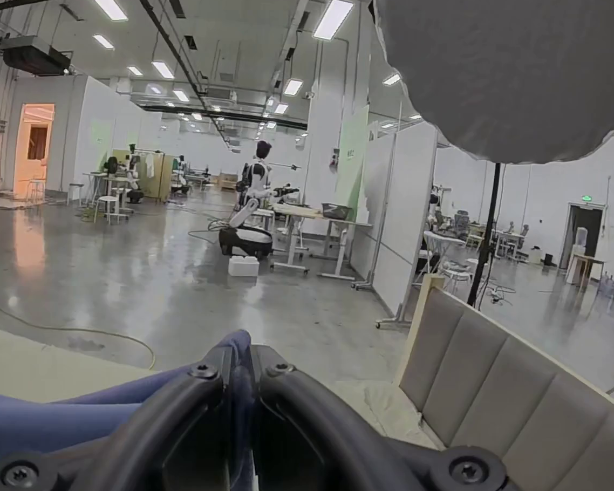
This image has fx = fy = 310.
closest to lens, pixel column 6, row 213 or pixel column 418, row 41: pixel column 418, row 41
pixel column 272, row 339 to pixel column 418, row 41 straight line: 191 centimetres
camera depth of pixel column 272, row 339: 207 centimetres
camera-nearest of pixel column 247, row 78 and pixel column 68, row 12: pixel column 68, row 12
